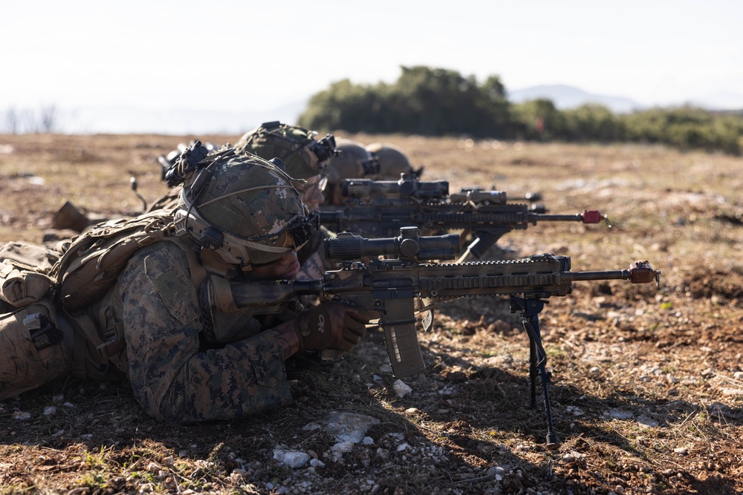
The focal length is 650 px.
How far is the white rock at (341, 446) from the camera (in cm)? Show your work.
Edges: (330, 449), (353, 445)
Actual span: about 13.8 cm
Apparent span = sqrt((353 - 330)^2 + (449 - 445)^2) = 23 px
Distance = focal length * actual span / apparent span = 650 * 13.8 / 23 = 390.0 cm
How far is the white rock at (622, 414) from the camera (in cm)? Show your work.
Edges: (608, 412), (633, 416)
Actual span: about 17.1 cm
Apparent span = sqrt((633 - 608)^2 + (416 - 412)^2) = 25 px
Distance = focal length * actual span / apparent span = 650 * 17.1 / 25 = 444.6 cm
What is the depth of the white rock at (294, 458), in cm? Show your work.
Edges: (273, 451), (310, 458)
Actual span: about 21.8 cm
Apparent span = sqrt((310 - 273)^2 + (458 - 451)^2) = 38 px
Distance = focal length * actual span / apparent span = 650 * 21.8 / 38 = 372.9 cm
